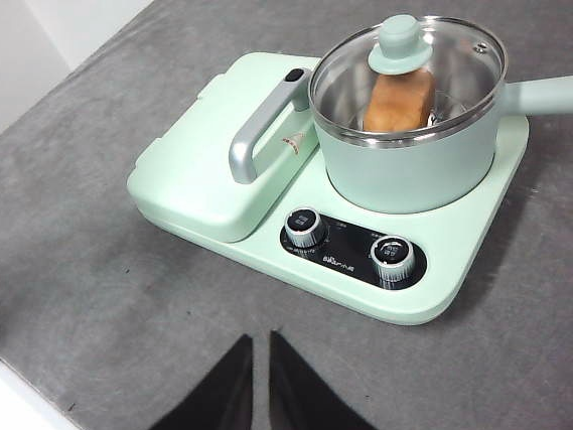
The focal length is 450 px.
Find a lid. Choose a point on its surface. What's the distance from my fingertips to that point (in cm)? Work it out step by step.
Where the fingertips would meet: pixel (262, 349), depth ≈ 12.3 cm
Lid: pixel (466, 60), depth ≈ 36.8 cm
Ahead = object depth - fingertip depth = 36.8 - 12.3 = 24.5 cm
Right of the fingertips ≈ 16.6 cm
Down from the fingertips ≈ -17.4 cm
Straight-line distance = √(ahead² + right² + down²) = √(24.5² + 16.6² + (-17.4)²) = 34.3 cm
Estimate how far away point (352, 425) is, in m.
0.078
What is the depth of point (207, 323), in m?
0.460
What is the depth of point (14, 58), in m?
1.388
